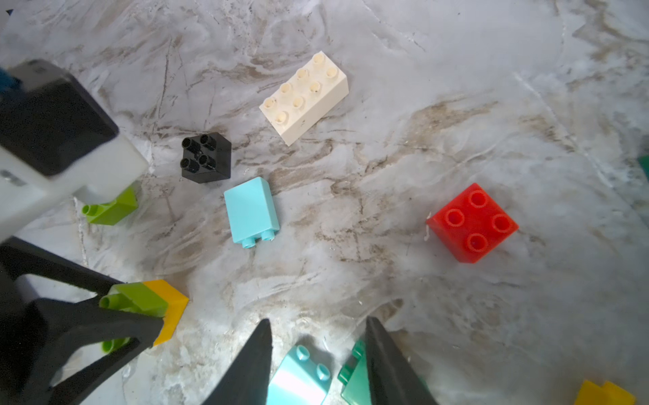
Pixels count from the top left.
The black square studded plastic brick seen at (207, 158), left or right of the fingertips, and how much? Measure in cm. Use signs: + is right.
-8.7
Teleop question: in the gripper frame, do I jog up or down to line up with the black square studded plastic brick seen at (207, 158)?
up
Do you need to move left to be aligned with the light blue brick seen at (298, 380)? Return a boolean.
True
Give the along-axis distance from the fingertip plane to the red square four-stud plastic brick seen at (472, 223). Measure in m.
0.048
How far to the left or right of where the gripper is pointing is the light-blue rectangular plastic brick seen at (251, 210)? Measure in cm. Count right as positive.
-5.1
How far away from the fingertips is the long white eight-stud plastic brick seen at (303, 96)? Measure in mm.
145
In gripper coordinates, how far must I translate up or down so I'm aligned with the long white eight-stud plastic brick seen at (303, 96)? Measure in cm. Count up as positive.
7.7
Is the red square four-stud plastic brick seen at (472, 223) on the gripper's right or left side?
right
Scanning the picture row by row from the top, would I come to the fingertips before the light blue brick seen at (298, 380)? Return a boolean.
True
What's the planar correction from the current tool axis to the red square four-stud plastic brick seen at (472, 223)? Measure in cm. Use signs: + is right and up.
8.5, 2.0
